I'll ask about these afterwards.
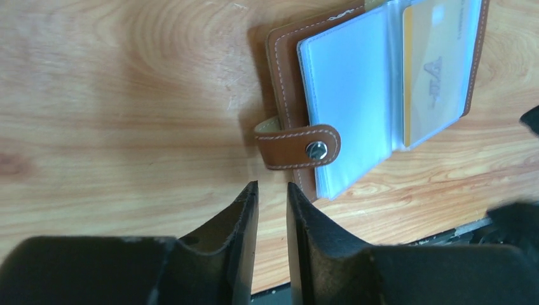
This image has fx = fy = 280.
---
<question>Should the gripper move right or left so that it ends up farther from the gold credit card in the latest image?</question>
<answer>left</answer>
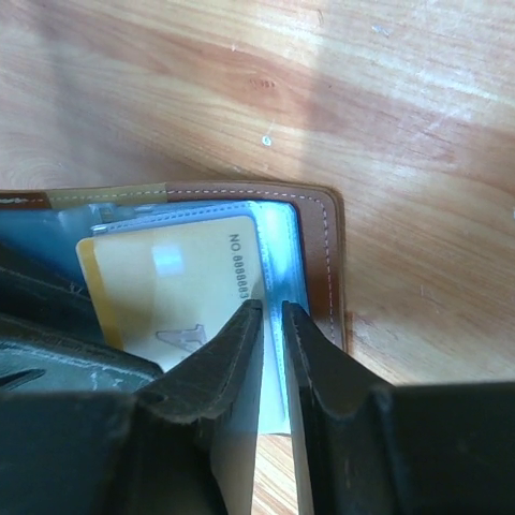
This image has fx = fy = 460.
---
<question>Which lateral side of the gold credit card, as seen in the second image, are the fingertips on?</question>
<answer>right</answer>
